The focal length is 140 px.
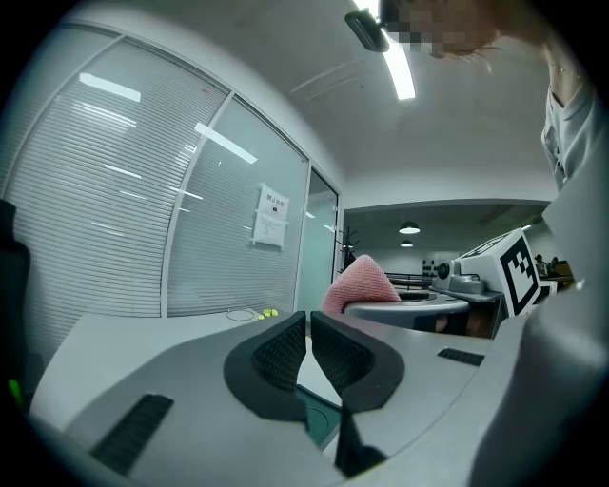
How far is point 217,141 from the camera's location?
0.728m

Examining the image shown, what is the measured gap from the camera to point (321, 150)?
1.793 m

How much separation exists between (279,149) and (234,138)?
17.96 inches

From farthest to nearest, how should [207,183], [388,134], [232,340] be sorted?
[388,134] > [207,183] > [232,340]

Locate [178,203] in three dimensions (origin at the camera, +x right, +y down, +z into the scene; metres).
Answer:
(-0.648, -0.206, 0.594)

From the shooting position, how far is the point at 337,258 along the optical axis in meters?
2.147

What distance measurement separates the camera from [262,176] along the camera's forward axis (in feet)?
3.407

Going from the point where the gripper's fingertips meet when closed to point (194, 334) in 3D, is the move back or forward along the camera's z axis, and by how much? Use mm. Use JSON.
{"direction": "forward", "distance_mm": 361}

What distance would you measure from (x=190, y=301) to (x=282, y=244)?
797mm

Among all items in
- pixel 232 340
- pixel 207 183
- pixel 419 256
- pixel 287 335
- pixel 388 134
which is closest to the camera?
pixel 232 340

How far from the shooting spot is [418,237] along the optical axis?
9.753 ft

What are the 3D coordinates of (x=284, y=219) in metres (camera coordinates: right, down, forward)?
(-0.160, -0.208, 1.253)

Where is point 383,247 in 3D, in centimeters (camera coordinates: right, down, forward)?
(212.0, 13.7, 351.4)

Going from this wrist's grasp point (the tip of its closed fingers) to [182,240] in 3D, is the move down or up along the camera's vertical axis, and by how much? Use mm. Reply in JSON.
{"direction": "up", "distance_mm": 66}

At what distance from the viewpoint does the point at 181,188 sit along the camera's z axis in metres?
0.599

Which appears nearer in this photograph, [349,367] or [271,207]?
[349,367]

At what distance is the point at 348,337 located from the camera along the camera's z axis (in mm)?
68

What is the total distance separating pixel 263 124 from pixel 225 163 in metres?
0.575

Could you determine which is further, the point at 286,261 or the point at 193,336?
the point at 286,261

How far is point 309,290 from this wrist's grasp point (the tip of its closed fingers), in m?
1.682

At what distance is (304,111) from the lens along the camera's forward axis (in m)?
1.475

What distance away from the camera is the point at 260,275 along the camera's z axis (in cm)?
105.1

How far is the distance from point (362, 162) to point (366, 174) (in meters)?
0.297

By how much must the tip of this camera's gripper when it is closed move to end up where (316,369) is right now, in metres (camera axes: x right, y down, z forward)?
(0.039, 0.391, 0.293)

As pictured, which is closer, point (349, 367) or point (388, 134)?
point (349, 367)

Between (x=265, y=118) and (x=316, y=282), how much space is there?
1867 mm

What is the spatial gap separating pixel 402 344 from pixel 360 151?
304.1cm
